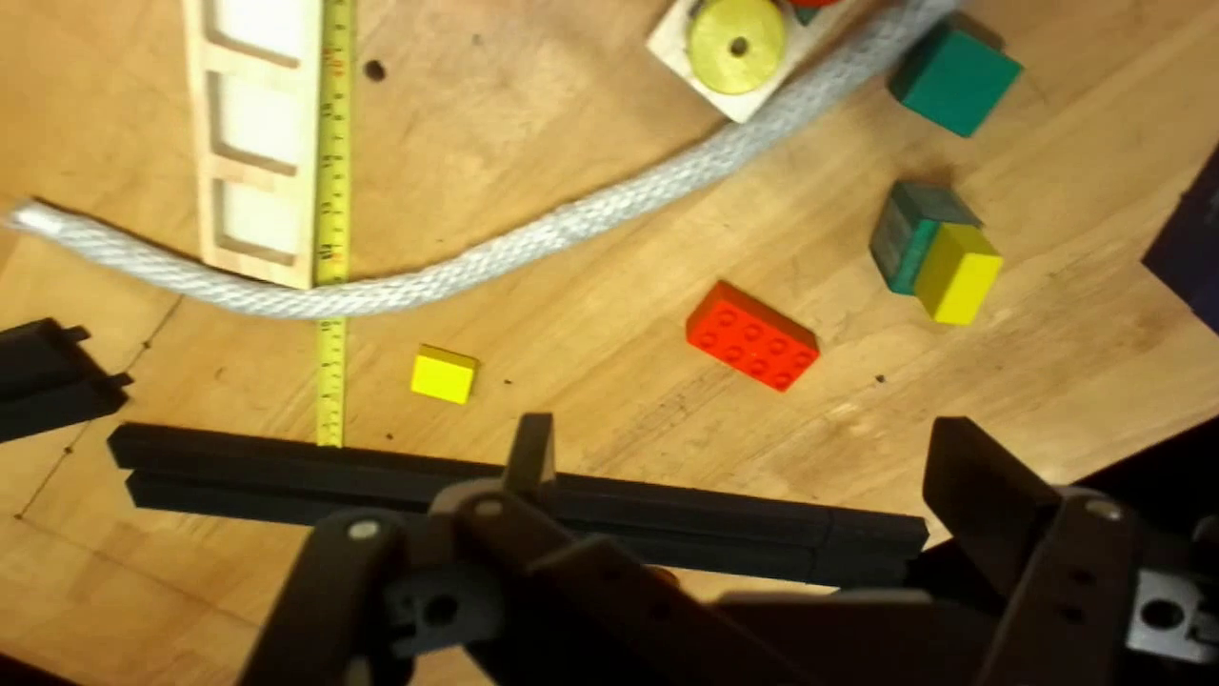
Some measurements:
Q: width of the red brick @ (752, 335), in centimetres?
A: About 3.7 centimetres.
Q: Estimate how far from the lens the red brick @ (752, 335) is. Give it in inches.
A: It's 14.0 inches away.
